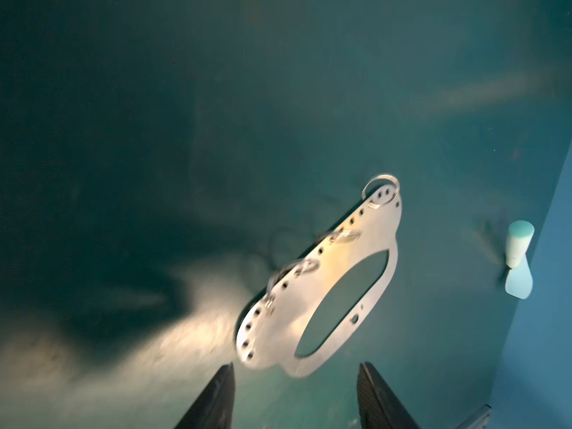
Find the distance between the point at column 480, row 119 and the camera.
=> ~9.2 in
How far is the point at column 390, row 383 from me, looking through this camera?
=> ~8.8 in
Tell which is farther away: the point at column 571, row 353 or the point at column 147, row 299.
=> the point at column 571, row 353
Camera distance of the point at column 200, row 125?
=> ~4.0 in
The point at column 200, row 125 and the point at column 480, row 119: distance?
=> ~10.4 in
